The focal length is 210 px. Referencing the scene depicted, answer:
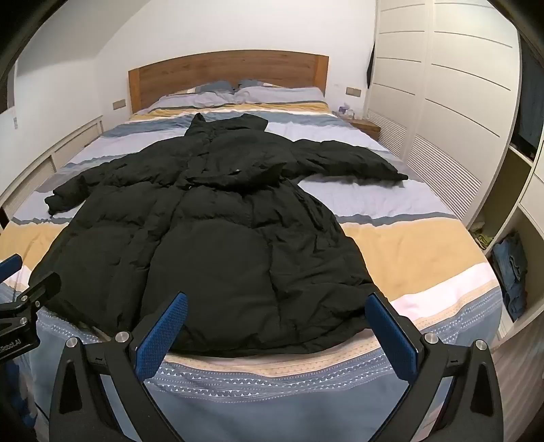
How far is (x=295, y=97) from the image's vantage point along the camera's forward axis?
1304 millimetres

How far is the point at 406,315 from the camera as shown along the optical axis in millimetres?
239

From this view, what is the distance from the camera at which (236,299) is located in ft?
0.655

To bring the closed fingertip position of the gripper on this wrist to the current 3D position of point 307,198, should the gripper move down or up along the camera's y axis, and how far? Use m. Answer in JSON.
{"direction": "up", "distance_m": 0.092}

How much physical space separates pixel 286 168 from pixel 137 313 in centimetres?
37.9

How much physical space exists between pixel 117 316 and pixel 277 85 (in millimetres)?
1849

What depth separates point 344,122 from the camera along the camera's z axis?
1.068 meters

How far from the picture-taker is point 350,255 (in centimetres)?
26.4

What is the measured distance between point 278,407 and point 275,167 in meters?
0.336

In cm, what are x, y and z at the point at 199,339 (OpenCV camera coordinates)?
(-7.7, 10.7, 17.3)

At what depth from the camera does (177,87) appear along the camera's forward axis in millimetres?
1322

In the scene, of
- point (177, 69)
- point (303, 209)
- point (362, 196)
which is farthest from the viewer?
point (177, 69)

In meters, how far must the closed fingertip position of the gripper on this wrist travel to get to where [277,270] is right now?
0.113

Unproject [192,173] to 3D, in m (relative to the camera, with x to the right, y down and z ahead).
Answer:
(-0.180, -0.117, 0.402)

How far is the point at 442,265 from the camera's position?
0.310m

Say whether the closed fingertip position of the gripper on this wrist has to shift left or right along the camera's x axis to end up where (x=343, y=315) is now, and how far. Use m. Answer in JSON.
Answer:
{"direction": "right", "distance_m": 0.068}

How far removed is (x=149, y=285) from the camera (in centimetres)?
19.5

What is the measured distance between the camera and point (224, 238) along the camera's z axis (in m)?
0.250

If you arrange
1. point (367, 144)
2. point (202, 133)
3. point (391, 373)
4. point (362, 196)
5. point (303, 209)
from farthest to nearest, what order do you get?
point (367, 144) → point (202, 133) → point (362, 196) → point (303, 209) → point (391, 373)

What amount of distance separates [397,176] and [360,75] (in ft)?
5.516

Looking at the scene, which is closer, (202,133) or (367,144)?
(202,133)

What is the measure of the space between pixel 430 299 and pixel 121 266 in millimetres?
442

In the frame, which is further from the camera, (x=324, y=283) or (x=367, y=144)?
(x=367, y=144)

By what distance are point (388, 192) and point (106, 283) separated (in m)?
0.591

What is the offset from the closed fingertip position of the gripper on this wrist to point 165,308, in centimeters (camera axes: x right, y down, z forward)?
(-5.5, 0.1, -4.5)

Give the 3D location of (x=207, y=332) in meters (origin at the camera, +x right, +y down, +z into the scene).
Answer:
(-0.067, 0.097, 0.174)

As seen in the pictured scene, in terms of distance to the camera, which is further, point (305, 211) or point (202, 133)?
point (202, 133)
